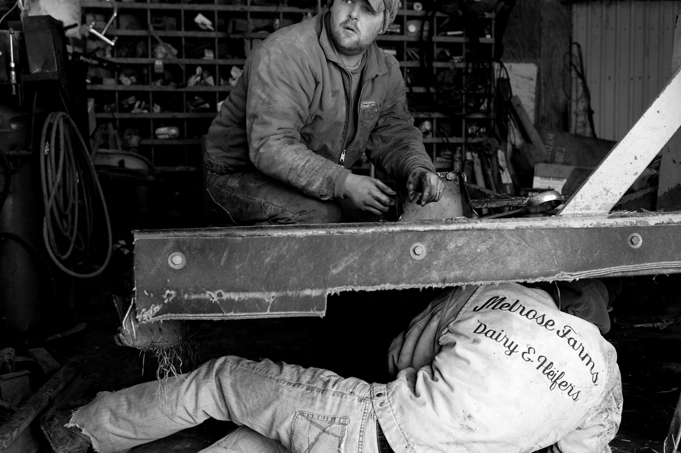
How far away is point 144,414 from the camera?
2288 mm

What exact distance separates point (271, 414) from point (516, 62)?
685 cm

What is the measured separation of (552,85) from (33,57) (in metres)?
5.90

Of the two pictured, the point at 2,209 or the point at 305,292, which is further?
the point at 2,209

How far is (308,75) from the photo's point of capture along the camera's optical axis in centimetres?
274

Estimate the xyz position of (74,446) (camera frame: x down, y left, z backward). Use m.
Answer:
(0.75, 0.91, -2.35)

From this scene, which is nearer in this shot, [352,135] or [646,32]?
[352,135]

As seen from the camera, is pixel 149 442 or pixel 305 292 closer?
pixel 305 292

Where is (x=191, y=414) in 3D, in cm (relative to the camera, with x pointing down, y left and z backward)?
(62, 49, -227)

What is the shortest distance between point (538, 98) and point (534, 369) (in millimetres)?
6756

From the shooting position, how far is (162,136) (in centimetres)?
713

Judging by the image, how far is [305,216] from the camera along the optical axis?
111 inches

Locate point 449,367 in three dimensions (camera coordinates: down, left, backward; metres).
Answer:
(0.41, -0.32, -1.98)

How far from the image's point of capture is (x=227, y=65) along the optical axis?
726 centimetres

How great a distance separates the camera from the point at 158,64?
23.2 ft

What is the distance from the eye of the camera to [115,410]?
2.34 m

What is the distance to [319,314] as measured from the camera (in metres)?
1.83

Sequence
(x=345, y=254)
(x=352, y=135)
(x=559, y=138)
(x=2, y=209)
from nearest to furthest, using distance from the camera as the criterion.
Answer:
(x=345, y=254) < (x=352, y=135) < (x=2, y=209) < (x=559, y=138)

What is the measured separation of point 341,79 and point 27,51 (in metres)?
2.37

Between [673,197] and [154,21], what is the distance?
6.21 metres

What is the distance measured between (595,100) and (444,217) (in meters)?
6.24

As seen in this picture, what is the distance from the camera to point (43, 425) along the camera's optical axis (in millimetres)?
2416

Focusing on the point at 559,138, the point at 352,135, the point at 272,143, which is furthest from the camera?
the point at 559,138
